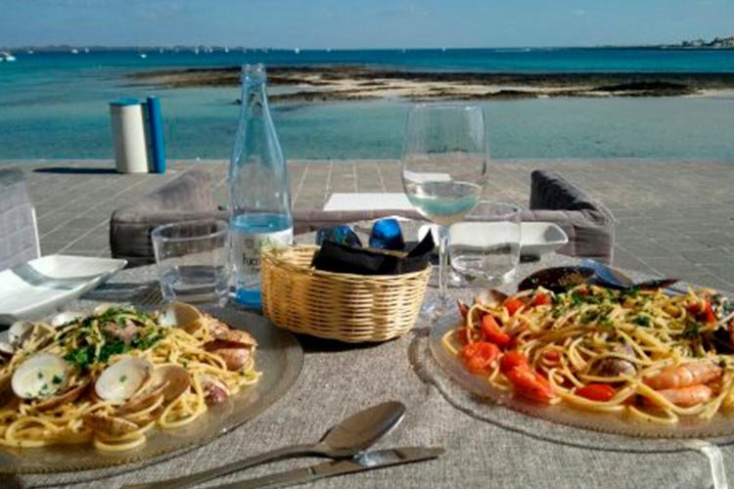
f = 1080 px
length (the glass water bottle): 28 centimetres
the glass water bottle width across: 7 centimetres
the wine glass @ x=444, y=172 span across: 8 centimetres
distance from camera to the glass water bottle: 130 centimetres
